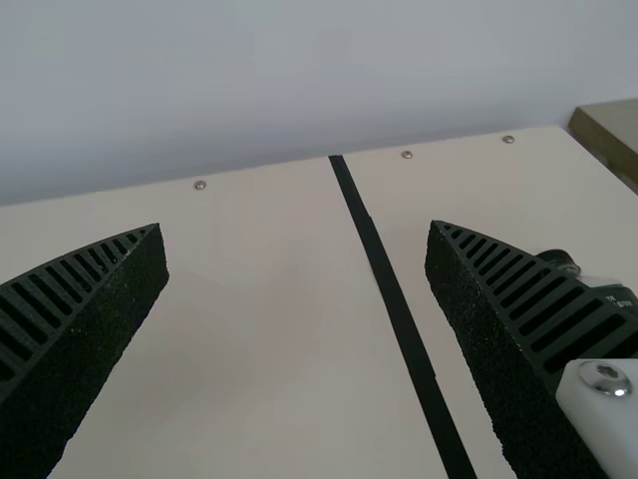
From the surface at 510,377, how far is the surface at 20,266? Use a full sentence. Taking depth into account, the surface at 510,377 and the surface at 20,266 are 18.5 inches apart.
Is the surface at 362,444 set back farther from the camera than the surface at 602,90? No
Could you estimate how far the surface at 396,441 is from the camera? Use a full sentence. The depth of the surface at 396,441 is 11.0 inches.
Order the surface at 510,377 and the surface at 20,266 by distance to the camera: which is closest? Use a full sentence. Measured from the camera, the closer of the surface at 510,377 and the surface at 20,266 is the surface at 510,377.
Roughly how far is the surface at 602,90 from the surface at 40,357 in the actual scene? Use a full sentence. The surface at 602,90 and the surface at 40,357 are 28.1 inches apart.
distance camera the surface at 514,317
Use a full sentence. Measured from the camera, the surface at 514,317 is 3.1 inches away.
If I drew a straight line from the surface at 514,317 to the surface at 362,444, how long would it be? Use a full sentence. Taking depth into account, the surface at 514,317 and the surface at 362,444 are 9.4 inches apart.
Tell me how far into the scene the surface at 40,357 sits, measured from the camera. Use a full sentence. From the viewpoint of this photo, the surface at 40,357 is 2.7 inches away.
